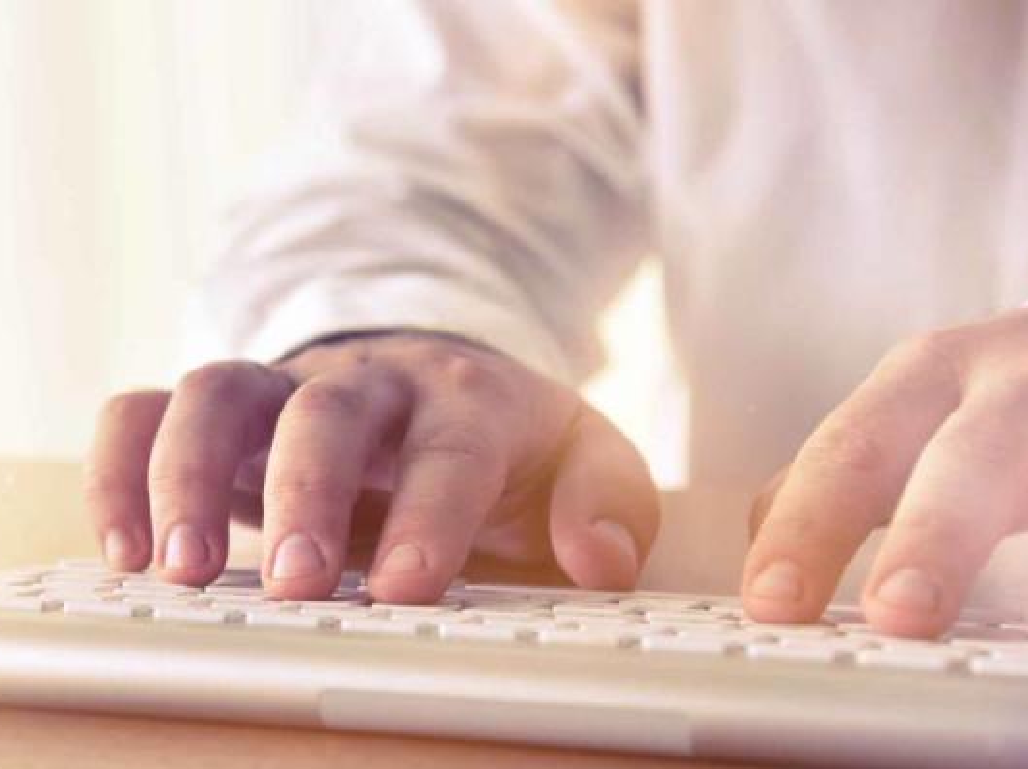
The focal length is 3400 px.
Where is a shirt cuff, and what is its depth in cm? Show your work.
Location: (402, 315)
Edge pixels: (232, 342), (548, 334)
Size in pixels = sqrt((548 - 232)**2 + (342 - 334)**2) = 316 px
Actual size ~ 8.2 cm
Distance = focal length * actual size / size in pixels = 3400 * 8.2 / 316 = 88.2 cm
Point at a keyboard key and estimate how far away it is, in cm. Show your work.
Location: (911, 658)
Edge pixels: (859, 658), (961, 660)
Size in pixels = sqrt((961 - 859)**2 + (660 - 658)**2) = 102 px
Actual size ~ 1.6 cm
Distance = focal length * actual size / size in pixels = 3400 * 1.6 / 102 = 53.3 cm
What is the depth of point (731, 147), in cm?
106.0
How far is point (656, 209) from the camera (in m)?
1.081
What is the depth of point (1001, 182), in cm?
101.7
